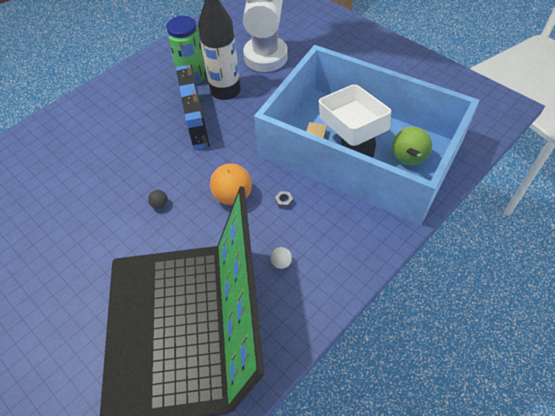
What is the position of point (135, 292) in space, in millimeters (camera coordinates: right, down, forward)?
(-258, 153, 881)

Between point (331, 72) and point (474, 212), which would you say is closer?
point (331, 72)

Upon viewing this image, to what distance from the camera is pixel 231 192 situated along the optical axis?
944mm

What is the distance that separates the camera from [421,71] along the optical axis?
4.002 ft

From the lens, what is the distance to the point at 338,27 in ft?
4.375

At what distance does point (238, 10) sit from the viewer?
4.570ft

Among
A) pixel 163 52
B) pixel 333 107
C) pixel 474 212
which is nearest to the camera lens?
pixel 333 107

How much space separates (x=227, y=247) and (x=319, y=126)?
15.54 inches

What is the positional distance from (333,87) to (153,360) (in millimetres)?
725

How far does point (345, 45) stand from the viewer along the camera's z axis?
1.288 metres

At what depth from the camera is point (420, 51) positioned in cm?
126.3

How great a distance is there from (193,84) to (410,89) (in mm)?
475

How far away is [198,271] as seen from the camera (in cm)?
90.0

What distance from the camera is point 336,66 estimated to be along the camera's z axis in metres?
1.098

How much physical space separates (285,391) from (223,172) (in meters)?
0.421

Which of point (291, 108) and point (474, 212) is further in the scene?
point (474, 212)

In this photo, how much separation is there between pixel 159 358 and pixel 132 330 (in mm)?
73

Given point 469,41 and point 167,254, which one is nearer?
point 167,254

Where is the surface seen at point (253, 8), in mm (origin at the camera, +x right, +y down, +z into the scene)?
(-54, -452, 1097)

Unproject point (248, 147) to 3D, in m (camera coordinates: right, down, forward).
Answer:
(-0.066, -0.137, 1.091)

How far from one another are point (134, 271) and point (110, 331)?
0.390 ft

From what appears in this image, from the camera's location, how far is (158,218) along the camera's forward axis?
986 millimetres

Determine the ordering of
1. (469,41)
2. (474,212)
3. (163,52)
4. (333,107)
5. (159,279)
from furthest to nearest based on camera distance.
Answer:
(469,41)
(474,212)
(163,52)
(333,107)
(159,279)
